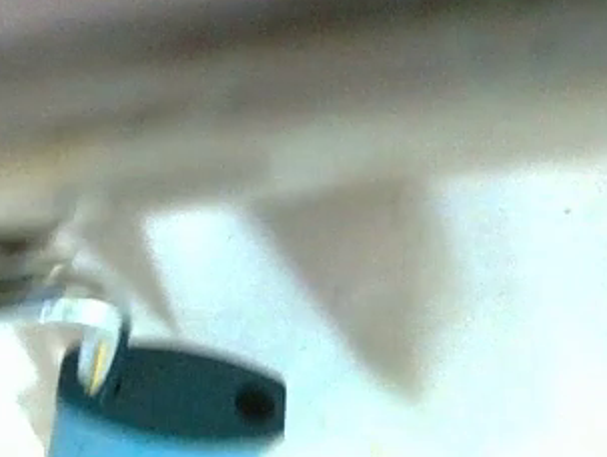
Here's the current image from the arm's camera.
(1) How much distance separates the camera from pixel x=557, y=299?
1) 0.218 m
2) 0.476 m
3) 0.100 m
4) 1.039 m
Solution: 3
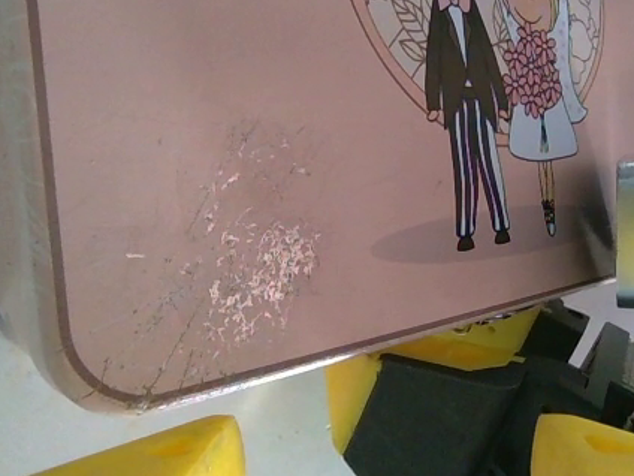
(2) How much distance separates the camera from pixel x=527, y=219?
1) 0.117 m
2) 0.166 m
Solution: 2
